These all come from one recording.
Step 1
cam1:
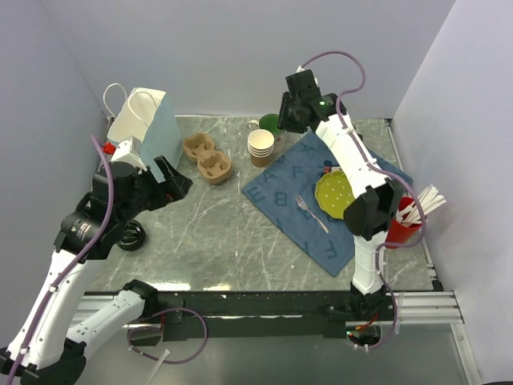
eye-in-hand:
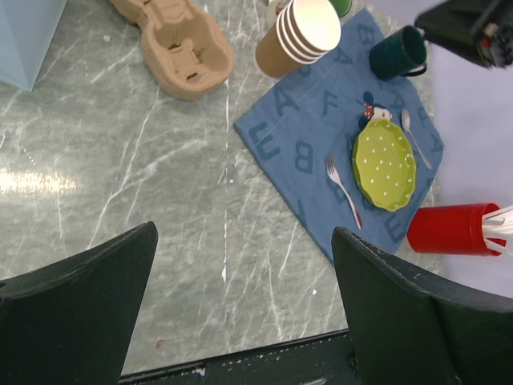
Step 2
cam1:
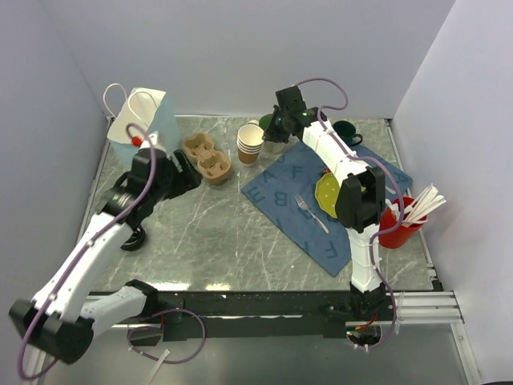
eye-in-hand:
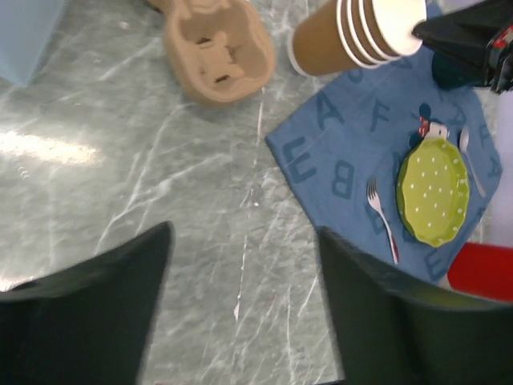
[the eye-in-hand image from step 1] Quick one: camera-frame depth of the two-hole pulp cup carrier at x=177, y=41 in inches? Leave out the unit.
16.8
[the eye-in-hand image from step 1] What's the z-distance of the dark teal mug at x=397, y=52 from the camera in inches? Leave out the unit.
25.1
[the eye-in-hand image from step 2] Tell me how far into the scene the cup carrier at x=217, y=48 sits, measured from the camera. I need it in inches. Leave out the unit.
14.2
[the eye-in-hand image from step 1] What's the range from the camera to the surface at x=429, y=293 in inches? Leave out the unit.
2.8
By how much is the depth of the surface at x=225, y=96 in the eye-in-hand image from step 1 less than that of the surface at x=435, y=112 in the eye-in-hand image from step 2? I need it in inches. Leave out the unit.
3.3
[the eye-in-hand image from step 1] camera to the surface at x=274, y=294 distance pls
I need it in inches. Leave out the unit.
19.9
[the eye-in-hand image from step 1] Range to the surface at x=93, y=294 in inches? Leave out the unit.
3.7
